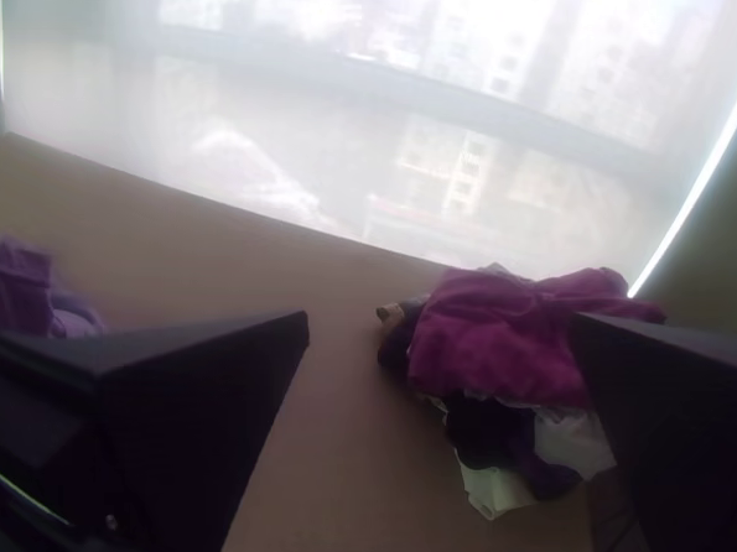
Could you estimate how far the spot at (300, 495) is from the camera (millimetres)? 370 millimetres
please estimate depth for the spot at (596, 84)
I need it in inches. 23.3 inches
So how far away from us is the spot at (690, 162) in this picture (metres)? 0.627 metres
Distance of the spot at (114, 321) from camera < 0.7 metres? yes
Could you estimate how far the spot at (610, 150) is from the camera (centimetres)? 66.1 centimetres
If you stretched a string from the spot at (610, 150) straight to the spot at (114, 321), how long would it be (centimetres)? 83.3 centimetres
